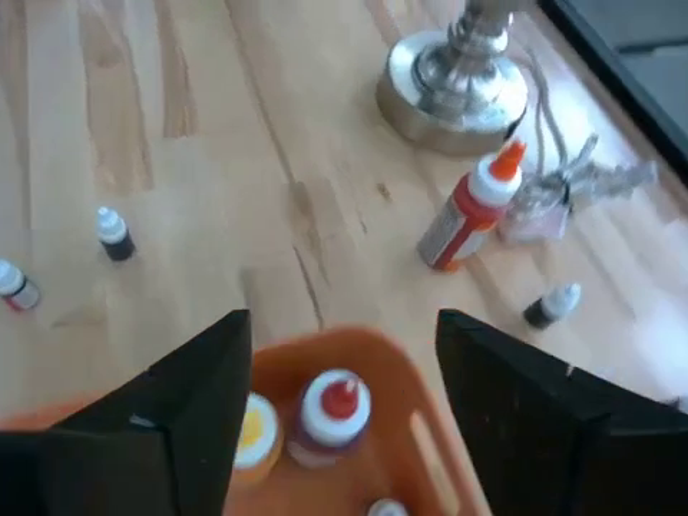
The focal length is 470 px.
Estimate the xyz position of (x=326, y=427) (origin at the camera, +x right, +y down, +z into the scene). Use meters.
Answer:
(-0.008, 0.068, 0.188)

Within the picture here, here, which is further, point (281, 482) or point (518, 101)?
point (518, 101)

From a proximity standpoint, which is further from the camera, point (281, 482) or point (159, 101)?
point (159, 101)

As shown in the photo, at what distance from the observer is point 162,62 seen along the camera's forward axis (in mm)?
403

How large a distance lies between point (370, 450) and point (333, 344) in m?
0.082

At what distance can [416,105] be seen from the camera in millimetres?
387

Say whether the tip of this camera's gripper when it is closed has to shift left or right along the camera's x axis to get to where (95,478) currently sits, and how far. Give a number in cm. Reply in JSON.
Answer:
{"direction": "left", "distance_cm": 2.5}

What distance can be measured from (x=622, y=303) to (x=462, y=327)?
0.322 m

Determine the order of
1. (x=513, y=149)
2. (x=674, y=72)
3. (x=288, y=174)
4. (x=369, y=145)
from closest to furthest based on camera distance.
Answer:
(x=513, y=149)
(x=288, y=174)
(x=369, y=145)
(x=674, y=72)

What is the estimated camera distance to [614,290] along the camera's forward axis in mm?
370

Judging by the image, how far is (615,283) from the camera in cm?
37.3

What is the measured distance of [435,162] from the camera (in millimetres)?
402

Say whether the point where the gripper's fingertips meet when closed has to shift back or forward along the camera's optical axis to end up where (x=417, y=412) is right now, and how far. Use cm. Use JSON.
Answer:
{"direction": "forward", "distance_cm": 12.2}

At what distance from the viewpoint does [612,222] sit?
1.321 feet

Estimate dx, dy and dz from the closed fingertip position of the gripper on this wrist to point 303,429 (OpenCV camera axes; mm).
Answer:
(-20, 56, 90)

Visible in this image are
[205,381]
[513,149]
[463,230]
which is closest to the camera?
[205,381]

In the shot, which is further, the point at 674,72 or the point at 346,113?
the point at 674,72

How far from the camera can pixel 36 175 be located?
327 millimetres

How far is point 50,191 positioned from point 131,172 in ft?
0.189

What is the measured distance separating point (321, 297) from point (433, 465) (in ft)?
0.441

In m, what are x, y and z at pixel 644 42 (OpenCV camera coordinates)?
(1.247, -0.899, 2.017)

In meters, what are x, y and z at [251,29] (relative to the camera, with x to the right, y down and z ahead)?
(-0.090, -0.222, 0.445)

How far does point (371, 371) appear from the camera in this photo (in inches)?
9.77

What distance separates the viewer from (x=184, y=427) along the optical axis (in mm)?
61

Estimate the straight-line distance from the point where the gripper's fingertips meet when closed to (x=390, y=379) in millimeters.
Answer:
141

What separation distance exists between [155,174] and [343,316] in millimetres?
179

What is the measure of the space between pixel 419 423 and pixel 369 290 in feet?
0.387
